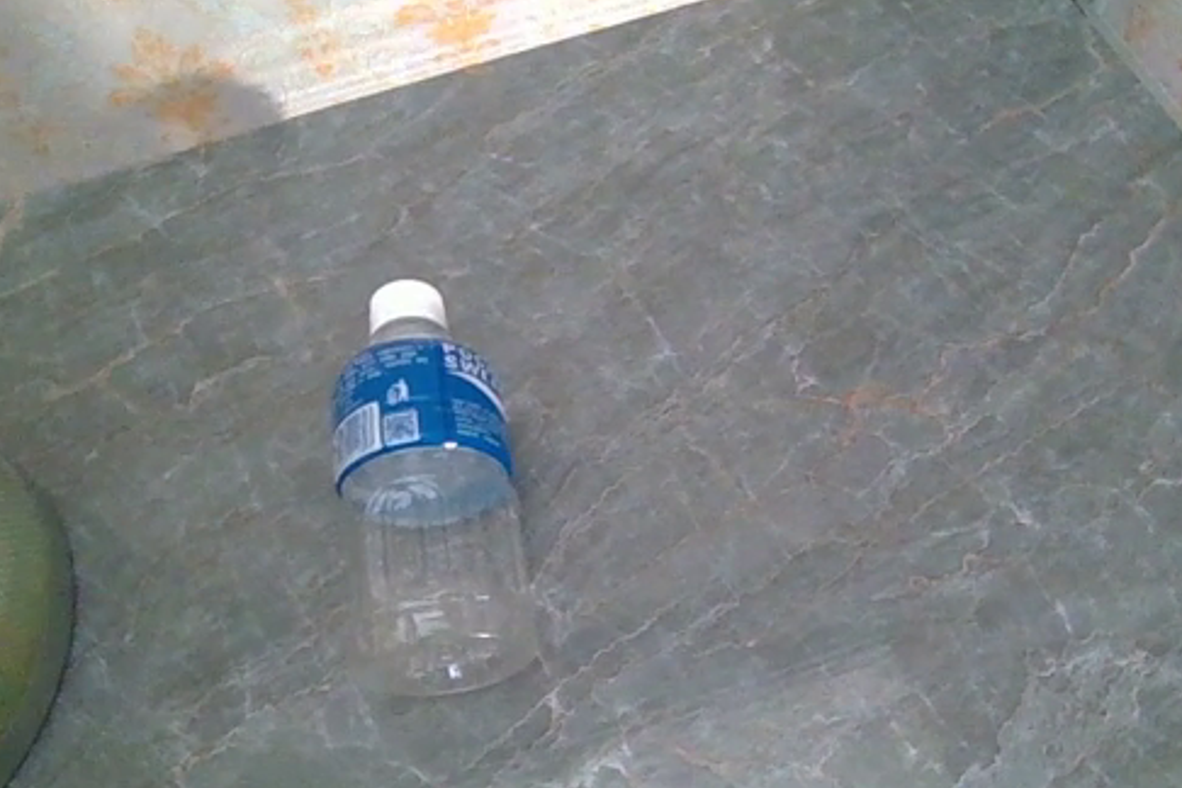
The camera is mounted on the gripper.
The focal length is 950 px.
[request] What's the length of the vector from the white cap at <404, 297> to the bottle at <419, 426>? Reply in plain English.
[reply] The straight-line distance between the white cap at <404, 297> and the bottle at <419, 426> is 0.074 m.
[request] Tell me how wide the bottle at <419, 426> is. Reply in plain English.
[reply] The width of the bottle at <419, 426> is 0.059 m.
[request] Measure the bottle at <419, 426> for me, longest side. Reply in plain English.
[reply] The estimate for the length of the bottle at <419, 426> is 0.163 m.
